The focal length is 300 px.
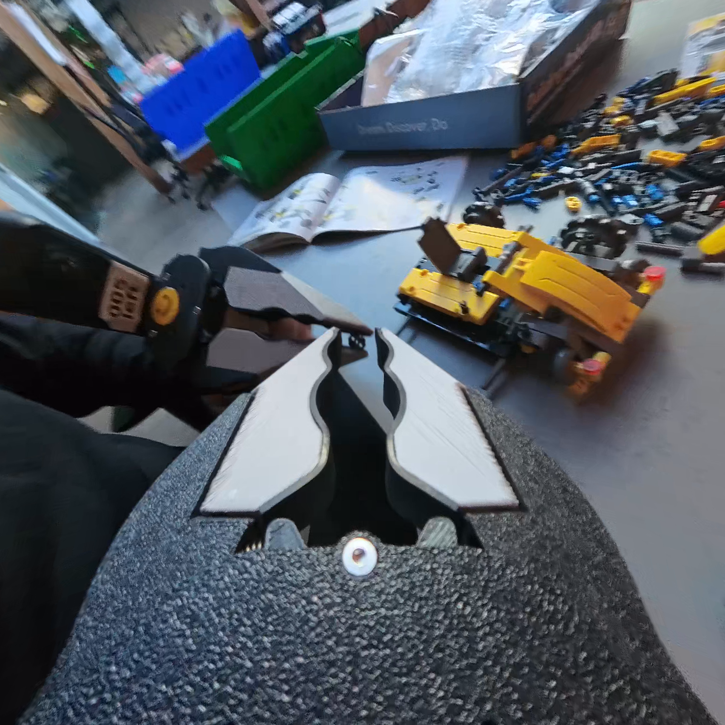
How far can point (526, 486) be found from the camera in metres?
0.068

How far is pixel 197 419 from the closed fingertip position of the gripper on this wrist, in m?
0.397

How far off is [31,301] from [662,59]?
55.6 centimetres

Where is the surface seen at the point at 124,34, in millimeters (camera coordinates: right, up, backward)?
(-3525, 4848, -4496)

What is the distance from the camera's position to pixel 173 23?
15.133 feet

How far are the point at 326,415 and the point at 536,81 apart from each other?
35.3cm

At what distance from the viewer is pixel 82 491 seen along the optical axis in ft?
0.671

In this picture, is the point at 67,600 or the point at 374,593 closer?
the point at 374,593

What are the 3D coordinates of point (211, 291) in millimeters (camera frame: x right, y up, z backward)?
(-97, 45, -194)

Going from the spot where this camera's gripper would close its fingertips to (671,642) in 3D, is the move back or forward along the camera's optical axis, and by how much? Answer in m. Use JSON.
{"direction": "back", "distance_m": 0.036}

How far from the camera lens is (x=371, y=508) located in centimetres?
19.0

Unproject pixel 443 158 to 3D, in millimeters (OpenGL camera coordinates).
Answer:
(98, 248, -370)

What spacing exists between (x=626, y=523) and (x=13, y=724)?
27.8 centimetres

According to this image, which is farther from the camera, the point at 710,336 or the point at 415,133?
the point at 415,133

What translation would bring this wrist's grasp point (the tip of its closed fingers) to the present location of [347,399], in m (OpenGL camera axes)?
(-0.011, -0.044, -0.095)

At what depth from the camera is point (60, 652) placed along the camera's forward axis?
14.7 centimetres

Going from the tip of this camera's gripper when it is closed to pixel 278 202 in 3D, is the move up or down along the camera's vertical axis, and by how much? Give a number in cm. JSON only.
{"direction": "up", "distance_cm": 23.2}

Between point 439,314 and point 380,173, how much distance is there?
0.898 ft

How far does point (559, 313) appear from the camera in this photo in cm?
17.2

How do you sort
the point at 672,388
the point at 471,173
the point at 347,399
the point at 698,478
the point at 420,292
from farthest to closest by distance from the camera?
the point at 471,173 > the point at 347,399 > the point at 420,292 > the point at 672,388 > the point at 698,478

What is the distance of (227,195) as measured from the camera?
647 mm

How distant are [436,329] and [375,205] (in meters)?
0.209

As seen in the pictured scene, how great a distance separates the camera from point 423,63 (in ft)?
1.308

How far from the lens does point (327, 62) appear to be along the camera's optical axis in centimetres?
49.3

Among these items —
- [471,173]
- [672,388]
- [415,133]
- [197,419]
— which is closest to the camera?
[672,388]

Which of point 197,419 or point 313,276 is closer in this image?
point 313,276

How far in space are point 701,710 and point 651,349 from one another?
0.185m
